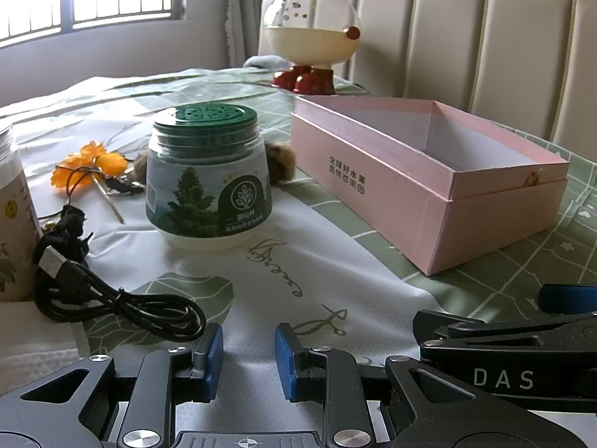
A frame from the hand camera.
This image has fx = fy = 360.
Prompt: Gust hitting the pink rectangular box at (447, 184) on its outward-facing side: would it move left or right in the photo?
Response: left

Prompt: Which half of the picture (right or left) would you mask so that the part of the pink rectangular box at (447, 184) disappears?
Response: right

